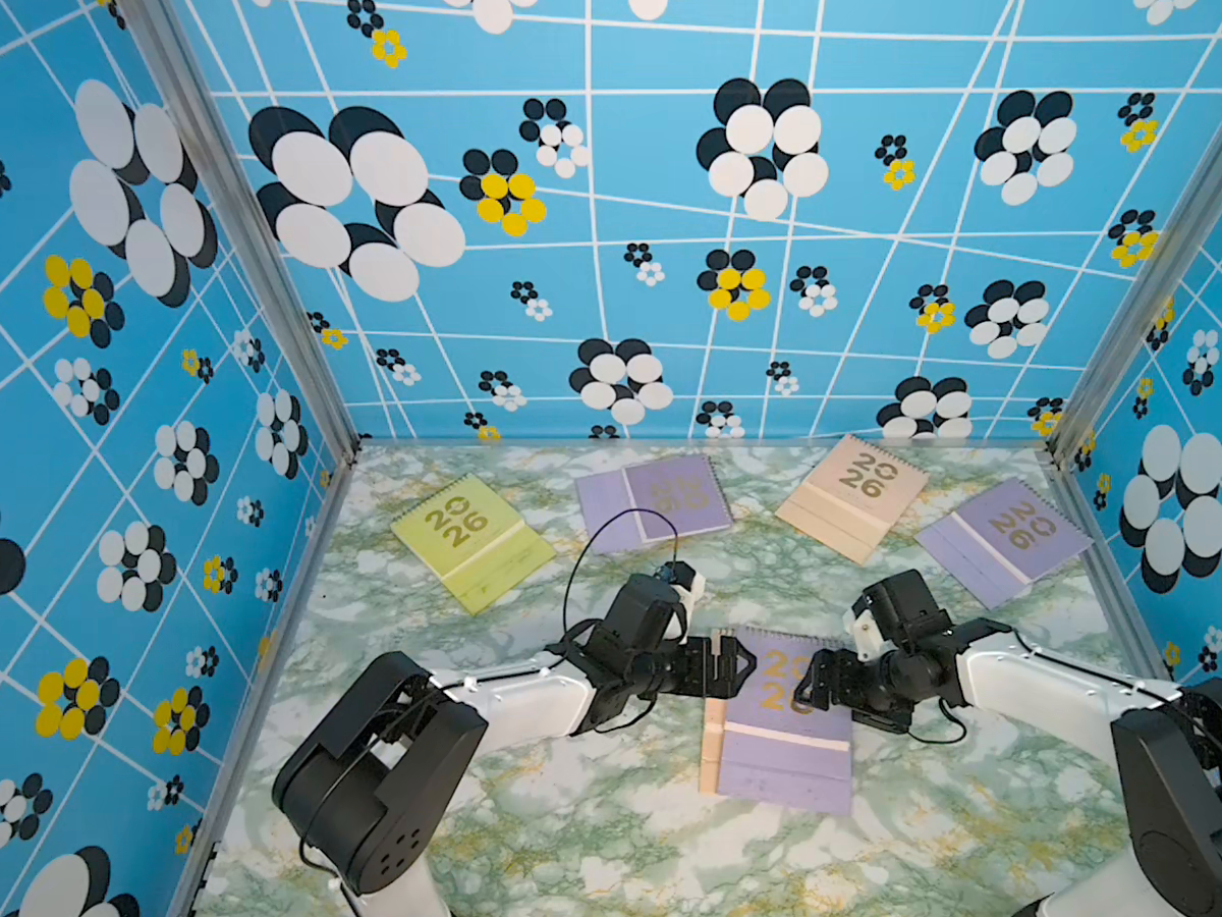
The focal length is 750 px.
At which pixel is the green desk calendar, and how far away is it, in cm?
(476, 544), 109.4 cm
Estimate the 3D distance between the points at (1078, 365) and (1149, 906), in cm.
83.6
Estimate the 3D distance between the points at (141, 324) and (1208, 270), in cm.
123.6
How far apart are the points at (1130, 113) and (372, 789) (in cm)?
104.5
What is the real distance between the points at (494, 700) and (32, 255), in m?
0.568
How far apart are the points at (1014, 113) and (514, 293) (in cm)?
66.4
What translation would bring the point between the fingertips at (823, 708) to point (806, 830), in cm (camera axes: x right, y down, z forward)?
-3.5, 11.9, -7.1
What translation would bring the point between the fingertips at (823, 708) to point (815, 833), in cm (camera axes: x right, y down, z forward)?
-2.5, 12.2, -7.3
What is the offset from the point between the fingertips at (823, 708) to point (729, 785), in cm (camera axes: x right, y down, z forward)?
-12.0, 7.5, -5.0
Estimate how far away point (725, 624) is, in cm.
101.6
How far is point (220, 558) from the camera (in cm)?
93.8
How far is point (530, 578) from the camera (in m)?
1.069
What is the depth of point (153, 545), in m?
0.809
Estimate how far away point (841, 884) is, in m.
0.812
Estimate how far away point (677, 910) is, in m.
0.796
